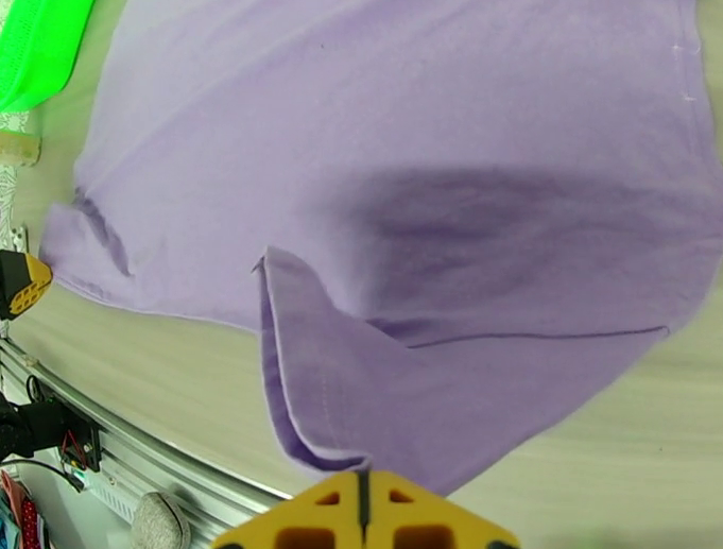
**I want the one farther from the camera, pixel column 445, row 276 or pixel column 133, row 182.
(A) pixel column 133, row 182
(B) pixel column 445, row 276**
A

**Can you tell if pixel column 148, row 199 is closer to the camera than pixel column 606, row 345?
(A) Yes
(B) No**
B

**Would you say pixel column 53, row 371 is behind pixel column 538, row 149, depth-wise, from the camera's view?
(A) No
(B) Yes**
B

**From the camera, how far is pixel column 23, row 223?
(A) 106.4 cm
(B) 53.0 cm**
B

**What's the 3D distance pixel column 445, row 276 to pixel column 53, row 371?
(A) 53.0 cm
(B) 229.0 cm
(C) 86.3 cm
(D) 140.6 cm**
A

